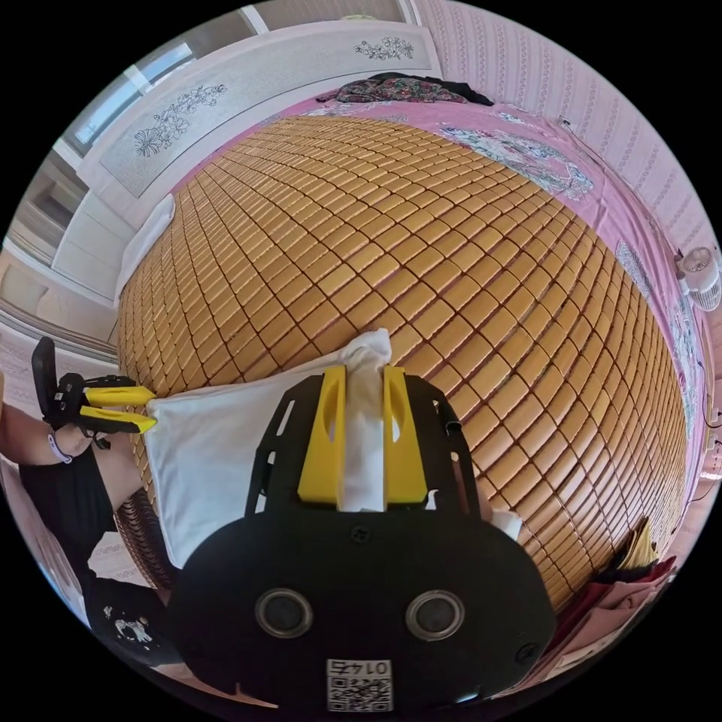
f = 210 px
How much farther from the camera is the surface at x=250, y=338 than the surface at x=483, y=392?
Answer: The gap is 0.037 metres.
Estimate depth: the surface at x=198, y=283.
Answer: Looks like 0.222 metres.
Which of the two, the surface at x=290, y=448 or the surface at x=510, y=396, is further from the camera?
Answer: Looks like the surface at x=510, y=396.
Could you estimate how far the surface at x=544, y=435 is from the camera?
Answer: About 0.140 metres from the camera.
